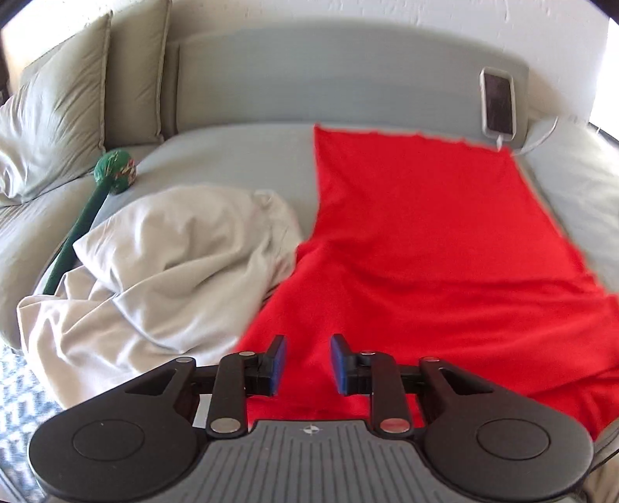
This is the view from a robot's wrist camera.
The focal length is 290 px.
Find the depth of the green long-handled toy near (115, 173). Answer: 16 inches
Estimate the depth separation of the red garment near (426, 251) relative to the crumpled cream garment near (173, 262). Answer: 3 inches
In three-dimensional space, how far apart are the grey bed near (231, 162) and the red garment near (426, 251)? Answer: 13 inches
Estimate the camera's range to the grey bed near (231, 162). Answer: 18 inches
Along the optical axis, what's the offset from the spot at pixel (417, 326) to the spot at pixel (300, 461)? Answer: -6 inches
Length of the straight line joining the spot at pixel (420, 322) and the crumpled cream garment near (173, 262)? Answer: 8 inches
